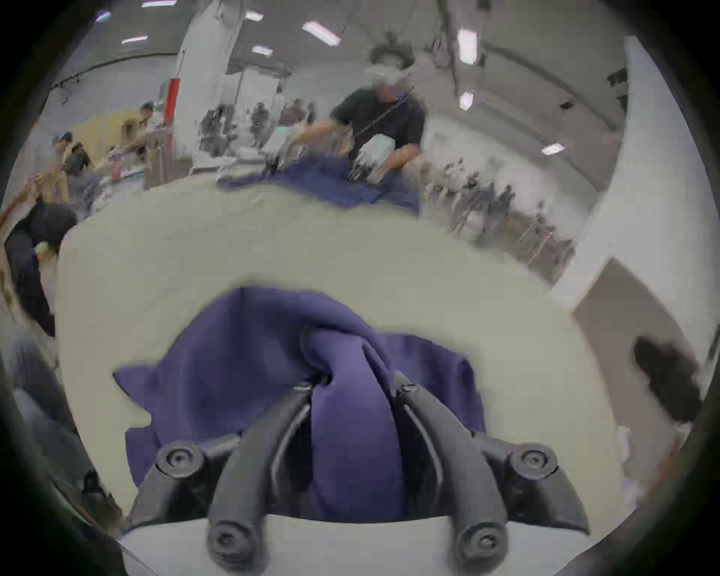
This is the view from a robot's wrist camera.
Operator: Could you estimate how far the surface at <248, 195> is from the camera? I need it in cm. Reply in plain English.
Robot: From the lens, the surface at <248, 195> is about 75.6 centimetres away.
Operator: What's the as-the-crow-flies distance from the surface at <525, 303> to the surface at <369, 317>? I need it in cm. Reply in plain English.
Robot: Measured point to point, the surface at <525, 303> and the surface at <369, 317> are 72.9 centimetres apart.
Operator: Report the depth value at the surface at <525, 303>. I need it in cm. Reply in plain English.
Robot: The distance from the camera to the surface at <525, 303> is 70.0 centimetres.
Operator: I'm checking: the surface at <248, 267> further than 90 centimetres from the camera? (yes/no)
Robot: no
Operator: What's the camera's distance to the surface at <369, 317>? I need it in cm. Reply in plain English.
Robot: From where the picture was taken, the surface at <369, 317> is about 38.2 centimetres away.
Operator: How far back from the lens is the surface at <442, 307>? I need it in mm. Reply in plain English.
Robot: In camera coordinates, the surface at <442, 307> has a depth of 478 millimetres.
